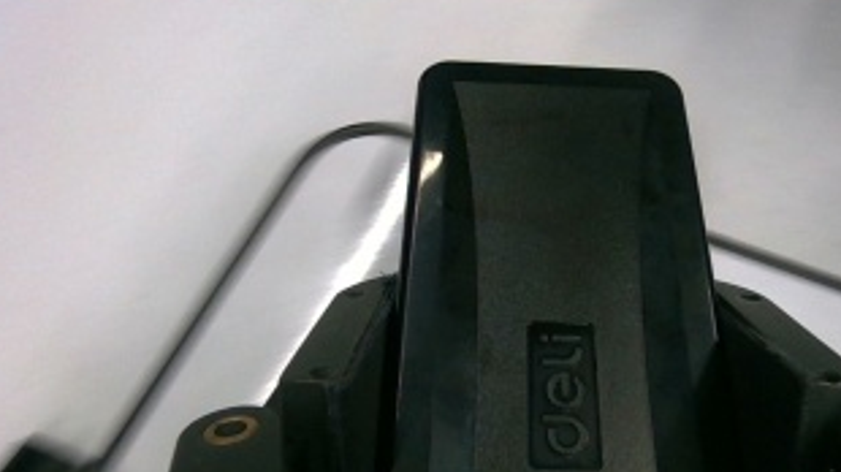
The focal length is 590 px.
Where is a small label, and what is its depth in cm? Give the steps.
Position in the image: (562, 359)
Edge pixels: (565, 324), (565, 467)
Span in pixels = 467 - 324 = 143 px
True span ~ 1.9 cm
Depth = focal length * true span / span in pixels = 590 * 1.9 / 143 = 7.8 cm
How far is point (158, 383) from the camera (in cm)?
11.3
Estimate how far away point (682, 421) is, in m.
0.077
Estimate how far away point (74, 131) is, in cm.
14.1
